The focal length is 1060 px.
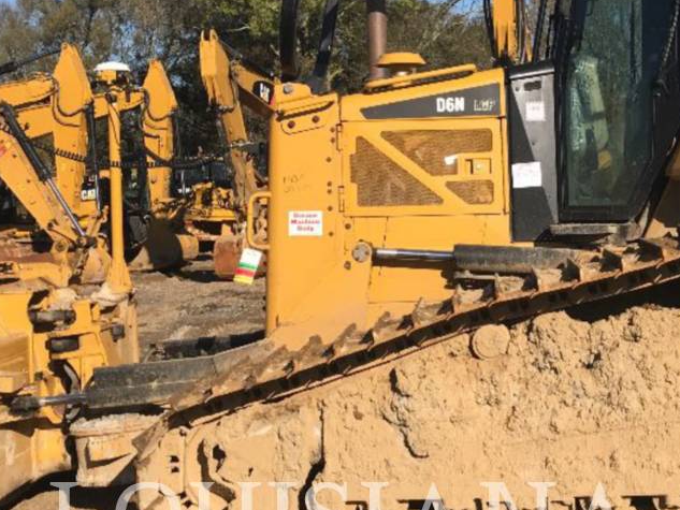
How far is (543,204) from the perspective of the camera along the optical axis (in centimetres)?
497

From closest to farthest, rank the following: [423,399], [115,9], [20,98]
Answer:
[423,399], [20,98], [115,9]

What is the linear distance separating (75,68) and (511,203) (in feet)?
38.7

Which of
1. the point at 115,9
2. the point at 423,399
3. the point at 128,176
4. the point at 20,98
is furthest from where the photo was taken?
the point at 115,9

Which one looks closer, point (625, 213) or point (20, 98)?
point (625, 213)

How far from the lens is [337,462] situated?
461 cm

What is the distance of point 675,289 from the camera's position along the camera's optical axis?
4.48 meters

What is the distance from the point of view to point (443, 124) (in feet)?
16.4

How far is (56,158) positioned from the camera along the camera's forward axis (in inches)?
615

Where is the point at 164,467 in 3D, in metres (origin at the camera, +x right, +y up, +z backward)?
(-0.73, -0.90, -4.62)

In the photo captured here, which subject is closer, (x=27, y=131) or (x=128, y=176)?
(x=27, y=131)

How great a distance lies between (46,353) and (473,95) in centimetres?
266

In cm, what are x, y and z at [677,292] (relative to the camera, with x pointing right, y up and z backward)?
(145, -16, -447)

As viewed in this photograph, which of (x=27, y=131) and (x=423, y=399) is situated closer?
(x=423, y=399)

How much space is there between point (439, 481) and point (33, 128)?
1205 cm

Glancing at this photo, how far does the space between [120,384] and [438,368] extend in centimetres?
140

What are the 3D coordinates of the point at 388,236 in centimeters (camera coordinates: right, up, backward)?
(23, 9, -505)

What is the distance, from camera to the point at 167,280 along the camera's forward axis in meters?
17.3

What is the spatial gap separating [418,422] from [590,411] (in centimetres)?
74

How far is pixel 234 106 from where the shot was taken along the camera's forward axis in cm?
1661

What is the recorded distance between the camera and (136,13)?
3563 cm

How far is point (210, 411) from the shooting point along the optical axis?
15.1 ft

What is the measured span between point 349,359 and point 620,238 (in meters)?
1.30
